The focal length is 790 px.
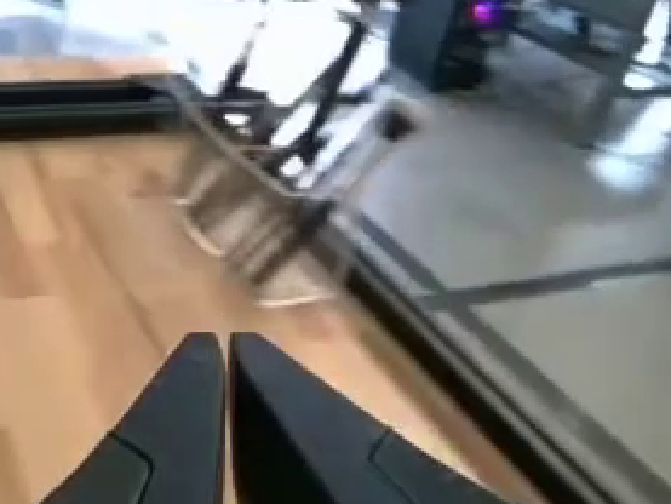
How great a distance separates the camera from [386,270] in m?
0.505

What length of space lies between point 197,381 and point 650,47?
376.2 cm

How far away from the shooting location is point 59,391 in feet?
1.217

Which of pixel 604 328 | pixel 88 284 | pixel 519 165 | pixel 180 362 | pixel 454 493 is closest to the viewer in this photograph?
pixel 454 493

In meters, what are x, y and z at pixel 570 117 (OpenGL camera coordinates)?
(0.944, 0.562, -3.553)

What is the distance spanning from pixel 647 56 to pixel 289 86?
3.343 meters

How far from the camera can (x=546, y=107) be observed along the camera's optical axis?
3.593 meters

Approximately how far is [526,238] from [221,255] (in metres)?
2.096

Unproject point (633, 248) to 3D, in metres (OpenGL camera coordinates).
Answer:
(0.867, 0.012, -2.610)

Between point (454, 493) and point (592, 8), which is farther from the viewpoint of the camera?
point (592, 8)

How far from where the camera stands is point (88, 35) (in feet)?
10.095

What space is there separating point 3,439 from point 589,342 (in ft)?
6.297

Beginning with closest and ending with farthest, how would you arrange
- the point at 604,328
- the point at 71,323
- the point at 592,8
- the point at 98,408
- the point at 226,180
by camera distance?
1. the point at 98,408
2. the point at 71,323
3. the point at 226,180
4. the point at 604,328
5. the point at 592,8

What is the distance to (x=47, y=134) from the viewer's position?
595 mm

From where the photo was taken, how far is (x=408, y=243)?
233.6 cm

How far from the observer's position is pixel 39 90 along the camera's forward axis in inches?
24.51

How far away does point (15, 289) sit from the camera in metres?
0.427

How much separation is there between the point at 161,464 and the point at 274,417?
0.052 feet

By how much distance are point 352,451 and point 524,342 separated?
6.616 ft

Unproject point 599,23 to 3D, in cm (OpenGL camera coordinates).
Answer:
(97.3, 87.3, -326.0)

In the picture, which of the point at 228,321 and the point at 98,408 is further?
the point at 228,321

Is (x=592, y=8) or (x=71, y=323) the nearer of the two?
(x=71, y=323)

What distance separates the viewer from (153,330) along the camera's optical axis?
42.9cm
